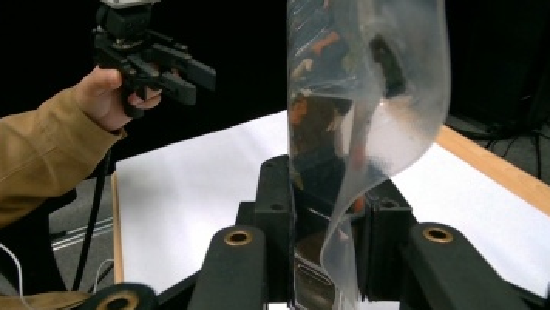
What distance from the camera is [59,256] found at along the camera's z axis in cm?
133.3

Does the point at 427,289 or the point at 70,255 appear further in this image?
the point at 70,255

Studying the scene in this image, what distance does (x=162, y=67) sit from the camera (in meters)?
0.426

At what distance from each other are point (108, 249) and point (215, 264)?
146.3 cm

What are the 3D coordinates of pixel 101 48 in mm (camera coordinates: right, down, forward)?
(-195, -120, 386)

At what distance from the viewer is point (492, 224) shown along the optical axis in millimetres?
404

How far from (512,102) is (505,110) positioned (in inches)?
1.81

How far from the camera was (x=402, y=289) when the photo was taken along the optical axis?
7.6 cm

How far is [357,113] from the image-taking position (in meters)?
0.079

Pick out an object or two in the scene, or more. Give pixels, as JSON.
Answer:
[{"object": "film", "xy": [363, 90]}]

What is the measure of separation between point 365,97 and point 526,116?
1779 mm

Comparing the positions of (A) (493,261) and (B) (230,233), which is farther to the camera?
(A) (493,261)

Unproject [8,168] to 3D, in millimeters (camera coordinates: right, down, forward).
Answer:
(-337, 18, 436)

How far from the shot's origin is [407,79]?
7.8cm

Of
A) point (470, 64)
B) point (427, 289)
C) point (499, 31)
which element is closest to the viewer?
point (427, 289)

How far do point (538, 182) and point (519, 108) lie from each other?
49.77 inches

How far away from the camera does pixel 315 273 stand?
87 millimetres

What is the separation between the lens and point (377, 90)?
0.079m
